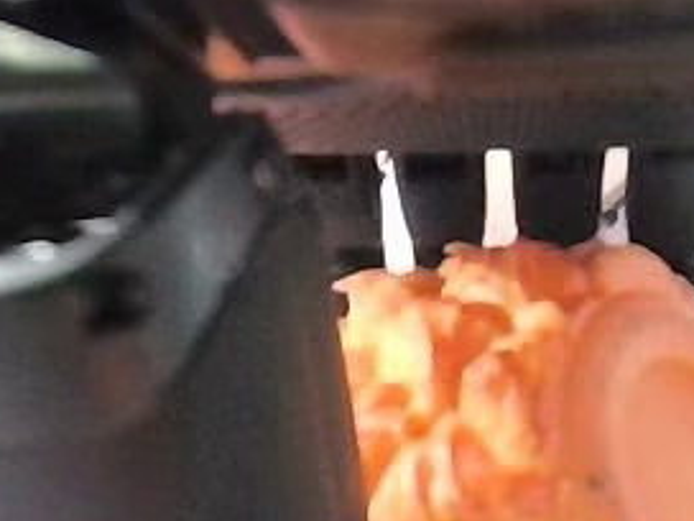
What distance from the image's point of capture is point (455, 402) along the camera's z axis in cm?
8.9

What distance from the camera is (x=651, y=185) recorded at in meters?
0.107

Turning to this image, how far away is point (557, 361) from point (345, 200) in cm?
4.5

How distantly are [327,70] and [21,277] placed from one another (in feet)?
0.081

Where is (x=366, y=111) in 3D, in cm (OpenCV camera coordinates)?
(0.2, -1.4, 7.5)

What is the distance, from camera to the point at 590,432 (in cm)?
8.4

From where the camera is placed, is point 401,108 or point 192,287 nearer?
point 192,287

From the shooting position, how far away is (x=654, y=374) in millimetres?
91

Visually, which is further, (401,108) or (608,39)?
(401,108)

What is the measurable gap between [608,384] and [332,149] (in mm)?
42

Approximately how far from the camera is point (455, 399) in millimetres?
90

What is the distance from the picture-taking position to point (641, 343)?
9.1cm

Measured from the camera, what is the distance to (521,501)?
0.264 ft

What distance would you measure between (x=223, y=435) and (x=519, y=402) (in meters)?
0.041

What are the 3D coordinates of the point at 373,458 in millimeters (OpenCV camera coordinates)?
(3, 24, 91)

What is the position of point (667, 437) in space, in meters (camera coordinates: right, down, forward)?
(0.040, 0.022, 0.089)

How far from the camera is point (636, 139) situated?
0.257 ft

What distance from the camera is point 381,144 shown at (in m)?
0.085

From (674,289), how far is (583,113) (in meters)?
0.040

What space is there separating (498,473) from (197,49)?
52 millimetres
